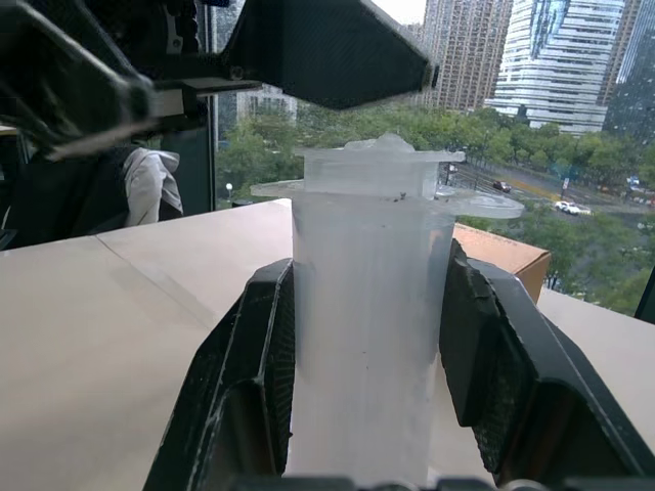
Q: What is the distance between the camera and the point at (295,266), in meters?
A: 0.091 meters
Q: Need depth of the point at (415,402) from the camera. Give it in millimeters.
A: 92 millimeters
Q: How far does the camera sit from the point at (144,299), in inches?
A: 17.0 inches
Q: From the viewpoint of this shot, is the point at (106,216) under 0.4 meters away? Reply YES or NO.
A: NO
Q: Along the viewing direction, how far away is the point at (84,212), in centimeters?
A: 83.3 centimeters
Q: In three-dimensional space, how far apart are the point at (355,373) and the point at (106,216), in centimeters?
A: 87.5 centimeters
